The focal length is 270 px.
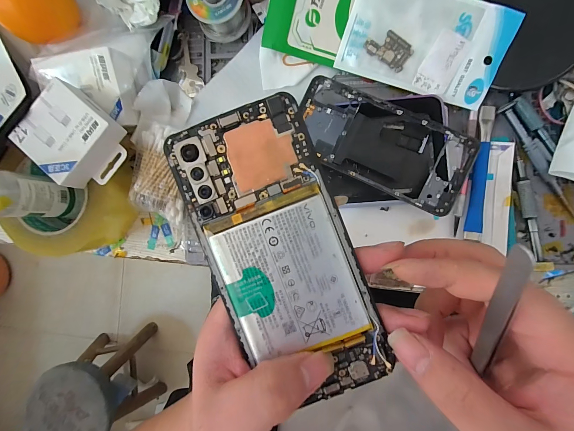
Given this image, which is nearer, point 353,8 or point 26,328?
point 353,8

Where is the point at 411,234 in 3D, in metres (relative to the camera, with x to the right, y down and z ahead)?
(0.119, 0.018, 0.258)

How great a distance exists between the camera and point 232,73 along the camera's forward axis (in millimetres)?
280

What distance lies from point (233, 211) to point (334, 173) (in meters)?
0.145

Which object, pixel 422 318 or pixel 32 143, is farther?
pixel 32 143

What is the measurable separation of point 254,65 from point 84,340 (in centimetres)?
131.1

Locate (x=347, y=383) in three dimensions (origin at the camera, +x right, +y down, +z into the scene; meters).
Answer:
(0.031, 0.086, 0.139)

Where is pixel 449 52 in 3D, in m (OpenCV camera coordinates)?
(0.145, -0.145, 0.241)

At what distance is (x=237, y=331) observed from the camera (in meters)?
0.140

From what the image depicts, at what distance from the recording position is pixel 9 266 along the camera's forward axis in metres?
1.139

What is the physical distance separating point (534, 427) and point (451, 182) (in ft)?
0.585

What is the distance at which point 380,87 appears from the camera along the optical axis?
271 mm

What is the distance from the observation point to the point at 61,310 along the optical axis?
3.737ft

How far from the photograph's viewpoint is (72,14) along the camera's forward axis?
266mm

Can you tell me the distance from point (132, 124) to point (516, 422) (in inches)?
13.60

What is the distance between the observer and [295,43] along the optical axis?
0.262 meters

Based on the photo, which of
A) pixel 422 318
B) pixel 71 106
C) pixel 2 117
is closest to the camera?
pixel 422 318

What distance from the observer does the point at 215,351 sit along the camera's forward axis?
14.0cm

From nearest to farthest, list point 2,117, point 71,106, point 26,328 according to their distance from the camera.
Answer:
point 71,106, point 2,117, point 26,328

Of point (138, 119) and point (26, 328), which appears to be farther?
point (26, 328)

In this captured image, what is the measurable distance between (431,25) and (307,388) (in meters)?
0.296

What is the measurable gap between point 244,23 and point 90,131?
0.592ft

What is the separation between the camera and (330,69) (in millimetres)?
271
